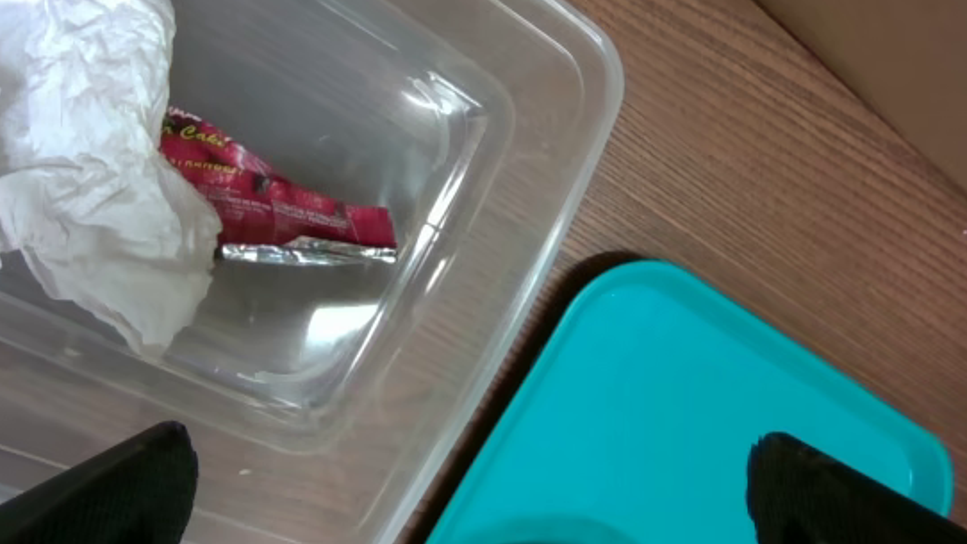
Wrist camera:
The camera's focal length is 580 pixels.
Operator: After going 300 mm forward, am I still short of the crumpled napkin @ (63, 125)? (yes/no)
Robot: no
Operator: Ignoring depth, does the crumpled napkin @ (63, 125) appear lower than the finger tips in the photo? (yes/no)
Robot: no
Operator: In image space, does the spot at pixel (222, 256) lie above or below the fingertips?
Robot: above
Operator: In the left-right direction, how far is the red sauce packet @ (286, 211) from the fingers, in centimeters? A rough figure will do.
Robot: 7 cm to the left
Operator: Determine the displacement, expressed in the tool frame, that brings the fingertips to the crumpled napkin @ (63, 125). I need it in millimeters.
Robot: 136 mm to the left / 25 mm up / 118 mm forward
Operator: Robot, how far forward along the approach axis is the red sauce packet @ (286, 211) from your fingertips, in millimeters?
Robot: 132 mm
